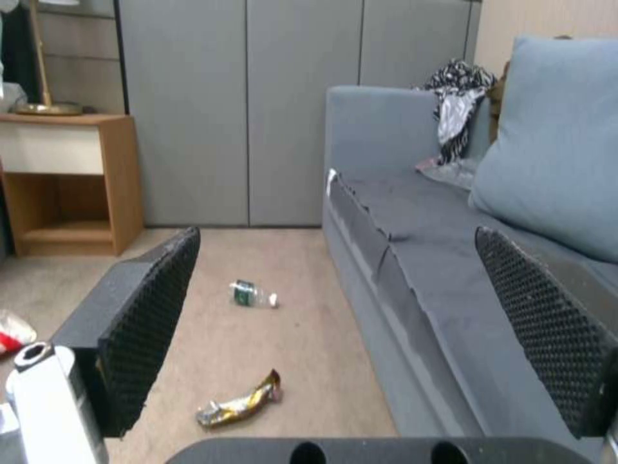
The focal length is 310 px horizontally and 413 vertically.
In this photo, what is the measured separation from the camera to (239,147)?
149.7 cm

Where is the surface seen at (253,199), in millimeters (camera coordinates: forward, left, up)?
(1562, 277, 113)

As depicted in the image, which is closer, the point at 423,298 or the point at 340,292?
the point at 423,298

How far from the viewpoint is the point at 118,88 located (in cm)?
135.3

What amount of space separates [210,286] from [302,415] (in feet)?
1.820

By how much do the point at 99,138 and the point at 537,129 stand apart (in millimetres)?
1417

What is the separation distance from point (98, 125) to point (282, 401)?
0.993 metres

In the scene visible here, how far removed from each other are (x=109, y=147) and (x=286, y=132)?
2.406 feet

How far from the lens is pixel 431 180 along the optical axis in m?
1.221

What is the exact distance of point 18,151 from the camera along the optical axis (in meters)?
1.101

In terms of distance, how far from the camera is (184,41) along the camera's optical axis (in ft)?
4.440

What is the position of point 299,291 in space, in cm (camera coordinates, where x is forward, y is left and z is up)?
(111.2, 3.8, -16.3)

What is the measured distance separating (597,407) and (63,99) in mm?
1729

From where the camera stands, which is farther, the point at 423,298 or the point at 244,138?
the point at 244,138

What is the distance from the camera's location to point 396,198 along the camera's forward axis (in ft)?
3.171

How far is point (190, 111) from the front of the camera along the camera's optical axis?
4.690ft

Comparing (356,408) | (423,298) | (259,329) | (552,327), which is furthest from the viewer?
(259,329)

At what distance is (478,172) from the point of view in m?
0.962

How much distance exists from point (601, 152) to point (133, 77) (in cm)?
161.7

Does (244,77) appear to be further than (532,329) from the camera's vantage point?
Yes

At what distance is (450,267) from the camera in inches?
23.71

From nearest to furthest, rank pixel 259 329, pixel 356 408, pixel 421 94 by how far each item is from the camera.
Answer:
pixel 356 408, pixel 259 329, pixel 421 94

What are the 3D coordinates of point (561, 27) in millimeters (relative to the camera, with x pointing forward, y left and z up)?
(1070, -864, 520)
